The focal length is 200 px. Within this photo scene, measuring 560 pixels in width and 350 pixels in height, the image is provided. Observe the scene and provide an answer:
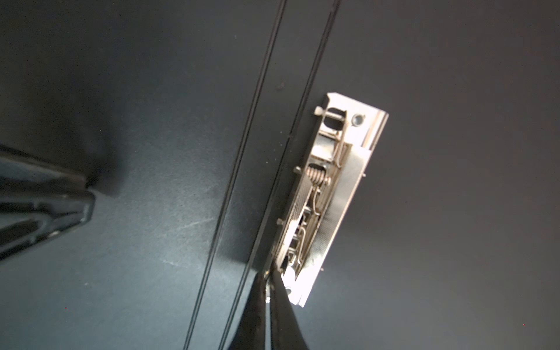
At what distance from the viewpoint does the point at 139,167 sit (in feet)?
0.294

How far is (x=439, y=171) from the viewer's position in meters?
0.092

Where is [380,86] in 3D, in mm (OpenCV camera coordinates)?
(48, -34, 83)

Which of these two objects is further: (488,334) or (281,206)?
(488,334)

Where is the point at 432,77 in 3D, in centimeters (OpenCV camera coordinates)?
(7.0, -3.7, 8.2)

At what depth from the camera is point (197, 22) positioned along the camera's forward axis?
0.077 m

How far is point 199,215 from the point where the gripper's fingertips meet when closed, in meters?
0.044

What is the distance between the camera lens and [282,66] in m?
0.081

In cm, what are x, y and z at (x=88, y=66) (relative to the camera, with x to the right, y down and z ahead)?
(-7.3, -4.0, 8.0)

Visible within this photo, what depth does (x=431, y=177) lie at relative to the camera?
0.092 metres

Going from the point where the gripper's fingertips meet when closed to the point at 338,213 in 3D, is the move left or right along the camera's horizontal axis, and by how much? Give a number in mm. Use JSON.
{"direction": "right", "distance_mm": 34}

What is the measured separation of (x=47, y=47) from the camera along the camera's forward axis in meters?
0.078

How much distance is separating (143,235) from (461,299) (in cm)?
17.5

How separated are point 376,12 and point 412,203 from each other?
0.081m

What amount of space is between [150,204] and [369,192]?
105 mm

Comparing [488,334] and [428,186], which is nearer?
[428,186]

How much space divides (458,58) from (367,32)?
40mm

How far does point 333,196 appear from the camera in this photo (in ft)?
0.286

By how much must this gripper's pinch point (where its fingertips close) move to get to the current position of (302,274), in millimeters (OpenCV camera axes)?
(19, -2, 5)

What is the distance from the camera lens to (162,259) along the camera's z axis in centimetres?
10.1

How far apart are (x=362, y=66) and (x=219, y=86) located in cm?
6.0

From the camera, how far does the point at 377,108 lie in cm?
8.5

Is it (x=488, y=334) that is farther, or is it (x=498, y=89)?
(x=488, y=334)

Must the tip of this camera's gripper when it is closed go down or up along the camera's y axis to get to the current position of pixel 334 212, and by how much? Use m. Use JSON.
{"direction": "up", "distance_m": 0.033}

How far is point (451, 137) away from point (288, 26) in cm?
8.5
